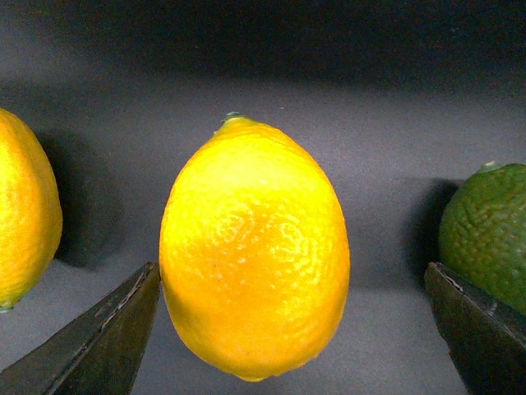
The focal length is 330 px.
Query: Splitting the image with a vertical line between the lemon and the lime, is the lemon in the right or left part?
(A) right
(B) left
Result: (B)
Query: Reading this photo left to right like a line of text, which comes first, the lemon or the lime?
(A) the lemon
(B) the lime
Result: (A)
